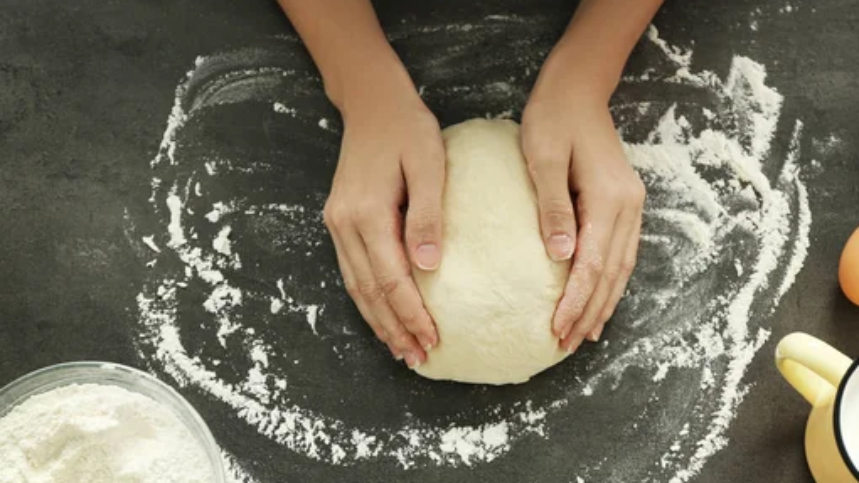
**Question:** Please tell me the depth of the ball of dough as seen from the camera. Use inches.
**Answer:** 28.8

